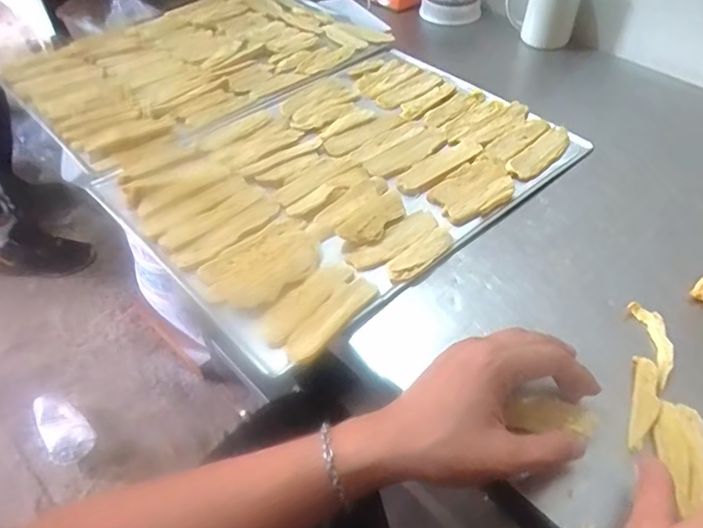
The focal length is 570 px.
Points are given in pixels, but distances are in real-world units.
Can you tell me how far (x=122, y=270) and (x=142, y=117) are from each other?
0.946 meters

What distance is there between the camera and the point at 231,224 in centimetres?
54.0

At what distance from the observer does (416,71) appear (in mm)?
738

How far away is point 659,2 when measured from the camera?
715mm

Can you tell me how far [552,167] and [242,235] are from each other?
1.113 feet

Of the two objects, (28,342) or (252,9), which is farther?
(28,342)

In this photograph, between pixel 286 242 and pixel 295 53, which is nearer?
pixel 286 242

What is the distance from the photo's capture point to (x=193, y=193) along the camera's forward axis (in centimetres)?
57.8

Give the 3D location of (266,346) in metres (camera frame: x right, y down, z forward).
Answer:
(-0.067, 0.065, 0.446)

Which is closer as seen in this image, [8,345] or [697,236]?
[697,236]

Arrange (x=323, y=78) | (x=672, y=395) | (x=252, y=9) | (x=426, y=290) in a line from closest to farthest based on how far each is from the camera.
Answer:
(x=672, y=395)
(x=426, y=290)
(x=323, y=78)
(x=252, y=9)

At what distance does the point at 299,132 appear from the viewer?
0.639 metres

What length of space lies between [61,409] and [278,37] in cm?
89.5

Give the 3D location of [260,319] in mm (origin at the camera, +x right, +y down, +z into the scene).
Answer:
(-74, 45, 466)

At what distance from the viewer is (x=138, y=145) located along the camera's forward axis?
2.011ft

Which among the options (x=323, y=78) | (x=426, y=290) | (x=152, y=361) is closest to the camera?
(x=426, y=290)

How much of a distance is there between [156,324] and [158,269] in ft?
0.741

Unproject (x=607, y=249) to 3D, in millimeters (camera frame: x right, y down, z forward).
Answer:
(238, -13, 522)

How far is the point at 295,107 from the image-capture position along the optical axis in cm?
67.8

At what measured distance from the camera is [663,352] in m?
0.440

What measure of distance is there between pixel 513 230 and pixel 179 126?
0.389 metres

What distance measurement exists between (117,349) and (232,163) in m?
0.945

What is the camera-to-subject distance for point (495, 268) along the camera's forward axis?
502 millimetres
